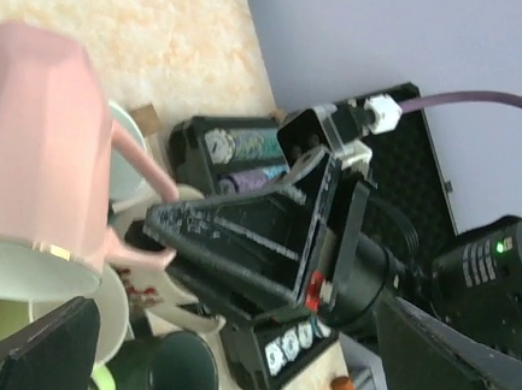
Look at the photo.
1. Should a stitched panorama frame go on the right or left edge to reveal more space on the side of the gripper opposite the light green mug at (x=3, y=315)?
right
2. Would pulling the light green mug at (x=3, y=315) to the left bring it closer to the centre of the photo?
no
